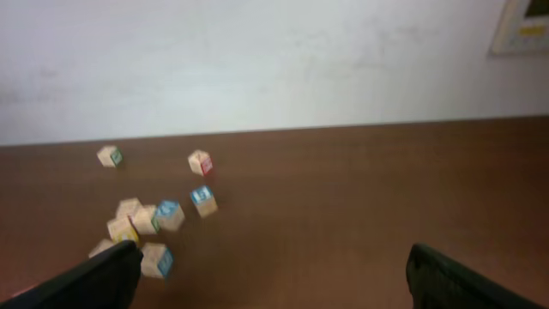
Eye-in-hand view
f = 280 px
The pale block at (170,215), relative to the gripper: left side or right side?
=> Going by the photo, left.
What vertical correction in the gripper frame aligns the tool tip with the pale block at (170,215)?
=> The gripper should go 18.9 cm down.
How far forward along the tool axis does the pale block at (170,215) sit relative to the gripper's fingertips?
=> 27.0 cm forward.
